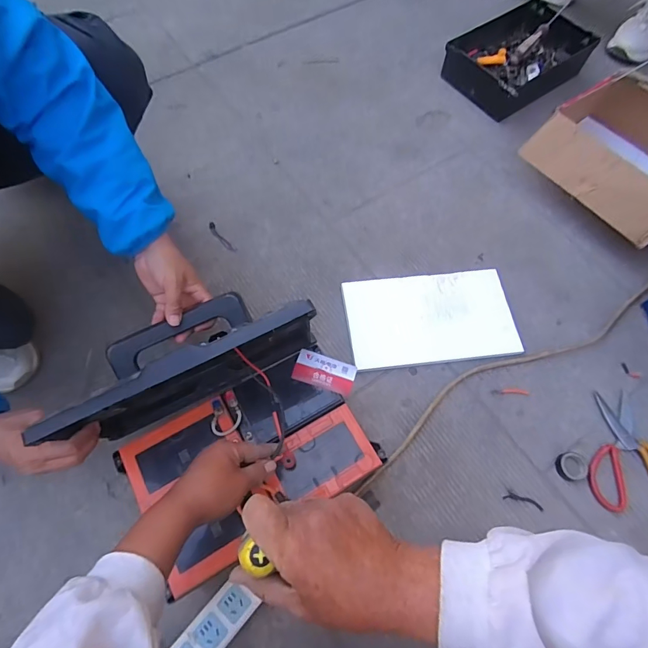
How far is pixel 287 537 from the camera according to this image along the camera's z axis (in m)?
0.294

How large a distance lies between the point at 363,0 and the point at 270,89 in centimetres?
58.1

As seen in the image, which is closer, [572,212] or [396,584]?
[396,584]

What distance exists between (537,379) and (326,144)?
69.3cm

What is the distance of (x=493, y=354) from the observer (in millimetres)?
775

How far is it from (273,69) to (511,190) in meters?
0.687

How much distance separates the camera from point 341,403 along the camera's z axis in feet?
2.049

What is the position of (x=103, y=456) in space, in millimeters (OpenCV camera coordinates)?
(-361, 217, 685)

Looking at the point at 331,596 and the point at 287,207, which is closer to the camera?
the point at 331,596

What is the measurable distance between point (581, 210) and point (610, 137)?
11.68 inches

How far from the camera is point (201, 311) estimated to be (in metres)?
0.557

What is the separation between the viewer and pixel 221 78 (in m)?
1.063

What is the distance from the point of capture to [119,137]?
53.3 cm

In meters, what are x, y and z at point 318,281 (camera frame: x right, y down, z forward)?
(-0.010, -0.085, 0.834)

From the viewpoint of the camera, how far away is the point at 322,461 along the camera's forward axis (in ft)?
1.937

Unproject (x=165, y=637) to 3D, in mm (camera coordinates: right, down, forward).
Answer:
(-224, 443, 592)

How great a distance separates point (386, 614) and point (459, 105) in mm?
1127

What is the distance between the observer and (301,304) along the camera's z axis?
479mm

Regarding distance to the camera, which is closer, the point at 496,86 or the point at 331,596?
the point at 331,596

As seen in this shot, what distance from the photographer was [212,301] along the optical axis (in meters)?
0.559

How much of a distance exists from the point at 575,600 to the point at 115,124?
667 mm

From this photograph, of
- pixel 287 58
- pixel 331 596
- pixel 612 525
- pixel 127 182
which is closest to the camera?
pixel 331 596

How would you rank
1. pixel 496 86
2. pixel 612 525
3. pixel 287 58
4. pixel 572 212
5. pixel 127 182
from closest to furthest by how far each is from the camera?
pixel 127 182 → pixel 612 525 → pixel 572 212 → pixel 496 86 → pixel 287 58
